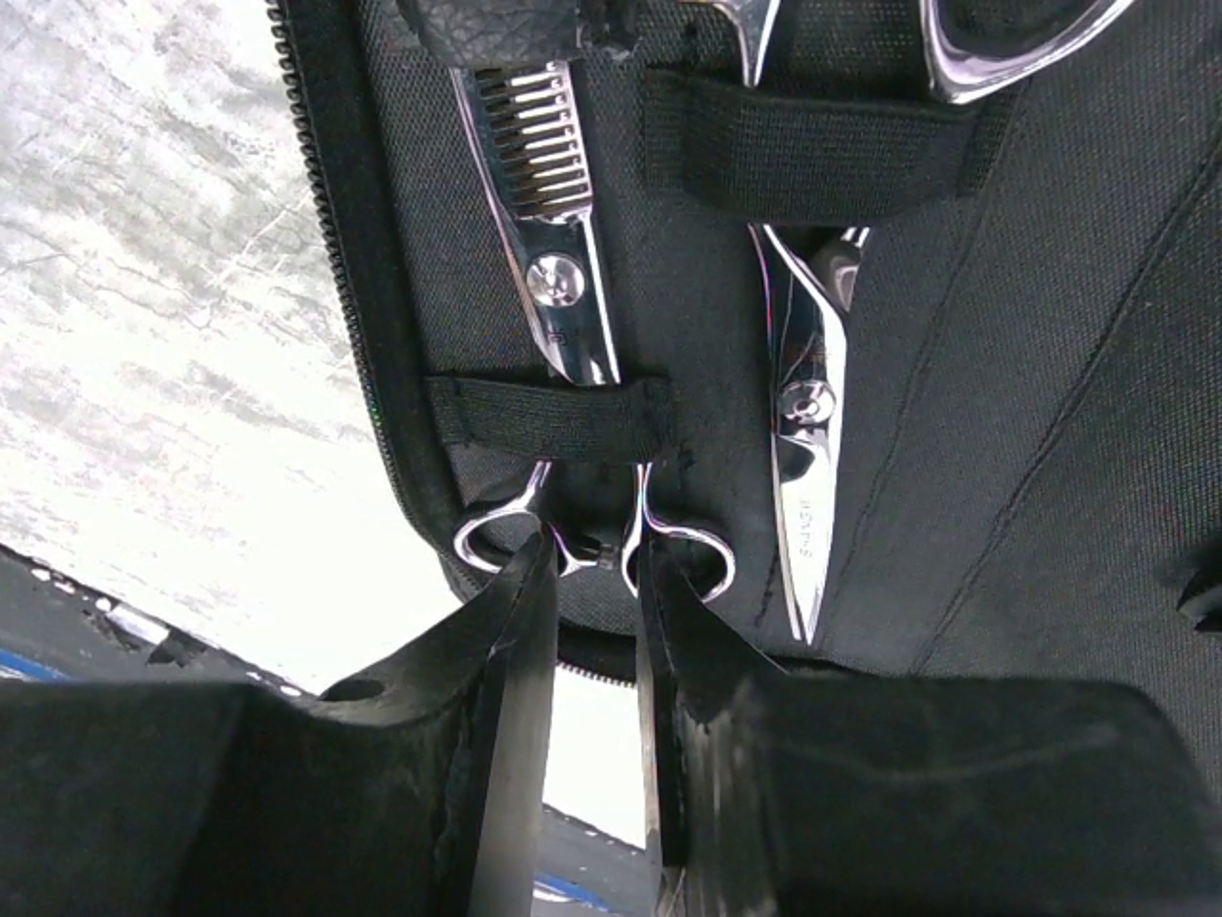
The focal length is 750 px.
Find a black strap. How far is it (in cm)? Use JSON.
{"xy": [621, 425], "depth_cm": 12.5}
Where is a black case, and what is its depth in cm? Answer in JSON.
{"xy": [1028, 497], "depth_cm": 12.9}
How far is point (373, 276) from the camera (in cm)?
11.4
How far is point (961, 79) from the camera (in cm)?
8.2
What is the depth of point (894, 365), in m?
0.115
